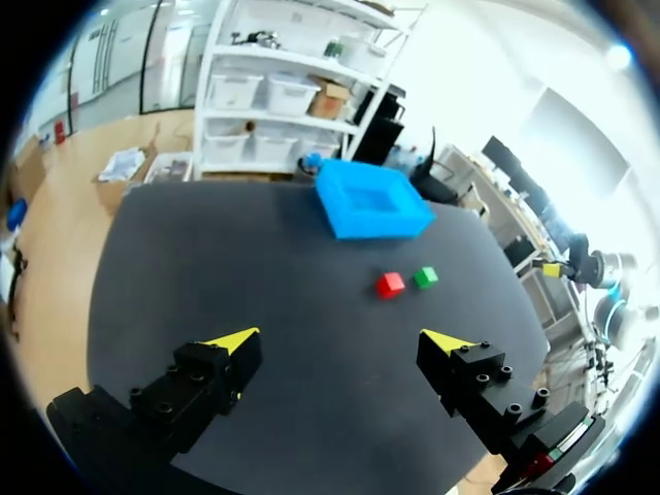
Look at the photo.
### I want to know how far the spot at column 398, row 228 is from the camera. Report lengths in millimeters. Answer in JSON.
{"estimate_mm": 439}

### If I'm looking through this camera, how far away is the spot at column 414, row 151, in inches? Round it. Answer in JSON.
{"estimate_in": 85}

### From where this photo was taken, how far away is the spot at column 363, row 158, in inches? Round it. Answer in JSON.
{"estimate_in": 69}

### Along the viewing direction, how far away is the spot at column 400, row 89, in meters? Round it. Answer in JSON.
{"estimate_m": 1.42}

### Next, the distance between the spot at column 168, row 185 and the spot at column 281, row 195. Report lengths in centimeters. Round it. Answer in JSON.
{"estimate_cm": 24}

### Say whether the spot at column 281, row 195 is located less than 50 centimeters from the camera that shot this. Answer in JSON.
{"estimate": true}

